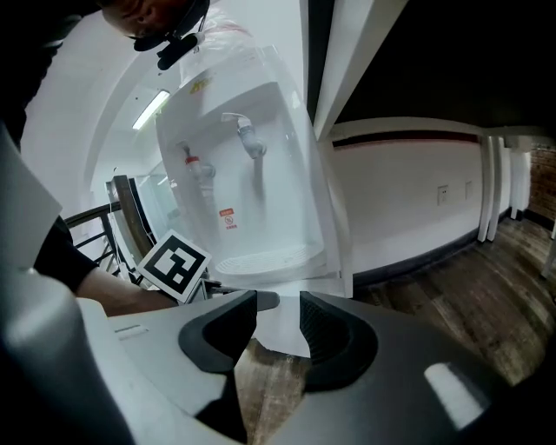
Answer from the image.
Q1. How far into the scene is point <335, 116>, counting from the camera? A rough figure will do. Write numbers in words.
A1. nineteen centimetres

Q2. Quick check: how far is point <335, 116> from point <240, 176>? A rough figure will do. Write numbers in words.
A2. twenty-one centimetres

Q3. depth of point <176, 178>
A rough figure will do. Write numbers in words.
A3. twenty-two centimetres

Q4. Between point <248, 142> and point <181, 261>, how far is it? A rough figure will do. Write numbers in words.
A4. seventeen centimetres

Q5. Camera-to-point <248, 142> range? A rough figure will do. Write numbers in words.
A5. sixteen centimetres

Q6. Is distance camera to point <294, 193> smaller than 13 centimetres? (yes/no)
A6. no

